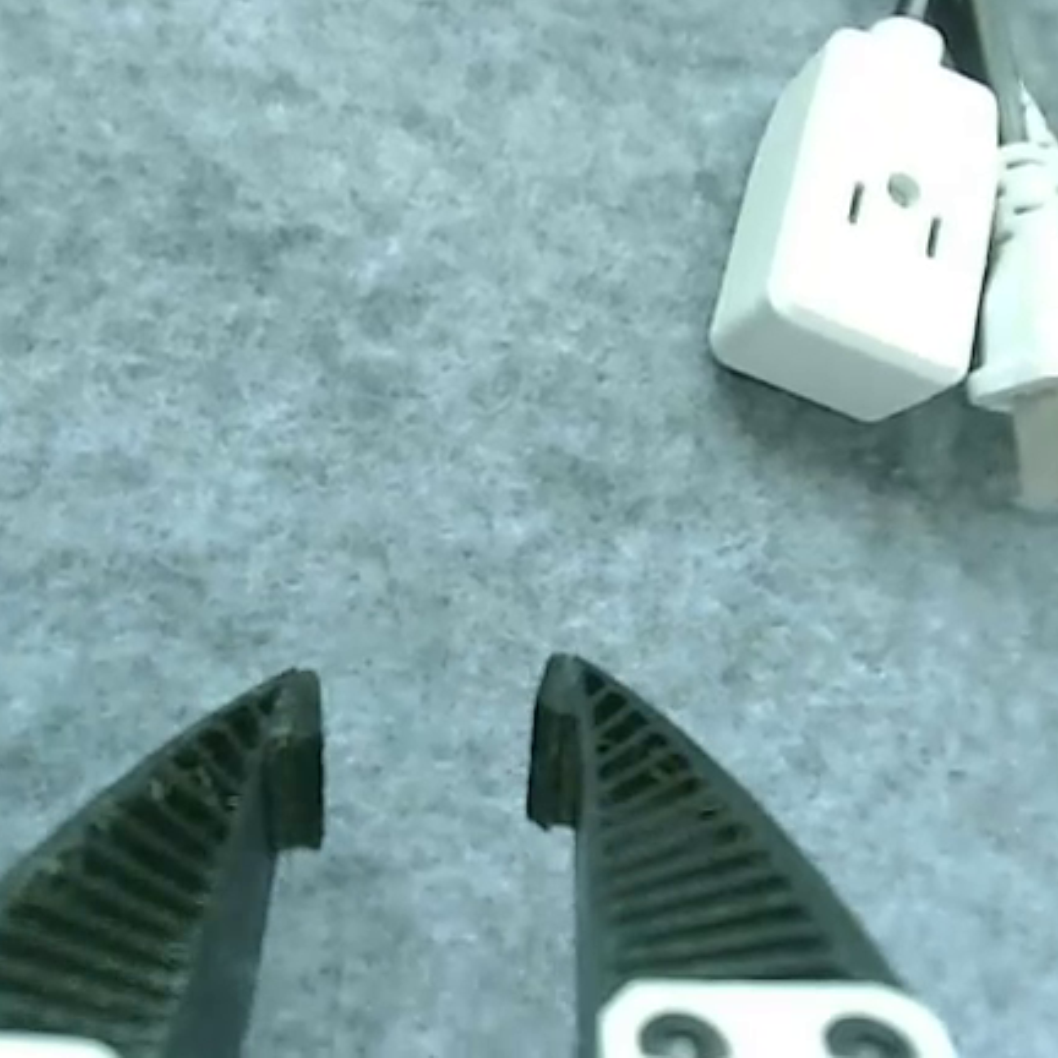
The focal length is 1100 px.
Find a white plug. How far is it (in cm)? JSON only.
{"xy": [848, 300], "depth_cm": 14.2}
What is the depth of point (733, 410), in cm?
15.8
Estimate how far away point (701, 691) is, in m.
0.150
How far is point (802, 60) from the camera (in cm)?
17.1
